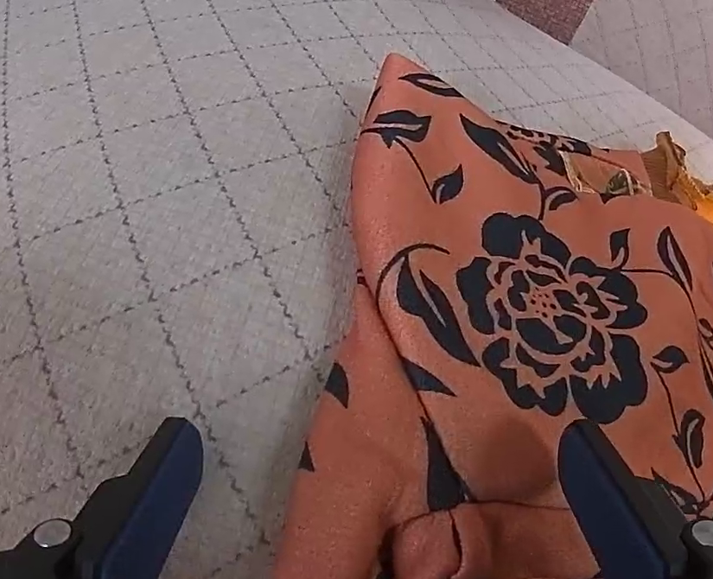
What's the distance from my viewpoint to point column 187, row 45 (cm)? 20.7 cm.
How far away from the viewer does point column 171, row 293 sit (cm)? 14.1 cm.
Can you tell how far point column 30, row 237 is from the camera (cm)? 13.4 cm.
